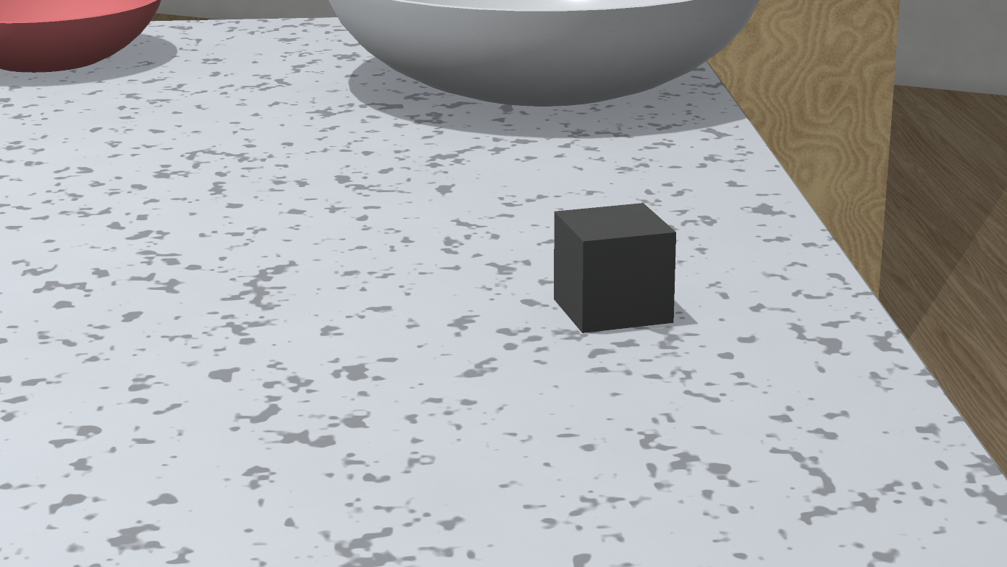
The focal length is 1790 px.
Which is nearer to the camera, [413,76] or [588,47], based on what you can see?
[588,47]

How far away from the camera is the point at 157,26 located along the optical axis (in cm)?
89.0

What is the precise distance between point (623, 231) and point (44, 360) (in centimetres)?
16.6

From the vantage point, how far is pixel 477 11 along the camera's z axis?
26.75 inches

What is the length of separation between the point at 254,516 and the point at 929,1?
390.4 centimetres

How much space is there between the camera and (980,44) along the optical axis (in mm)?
4094

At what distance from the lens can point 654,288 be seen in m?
0.51

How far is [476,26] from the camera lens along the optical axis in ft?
2.24

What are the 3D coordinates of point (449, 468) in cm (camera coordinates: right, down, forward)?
(-1.3, 4.5, 43.3)

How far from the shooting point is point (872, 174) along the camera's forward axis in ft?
7.99

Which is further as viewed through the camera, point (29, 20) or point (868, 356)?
point (29, 20)

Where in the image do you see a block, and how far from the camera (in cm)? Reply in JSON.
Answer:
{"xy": [614, 267], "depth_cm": 50.8}

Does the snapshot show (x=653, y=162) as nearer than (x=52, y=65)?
Yes

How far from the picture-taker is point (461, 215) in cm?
61.2

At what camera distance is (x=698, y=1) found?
0.69 meters

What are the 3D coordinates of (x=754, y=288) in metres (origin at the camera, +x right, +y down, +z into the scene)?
(0.076, 0.001, 0.545)

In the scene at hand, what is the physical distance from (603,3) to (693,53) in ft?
0.44

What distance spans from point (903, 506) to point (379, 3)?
0.36 metres
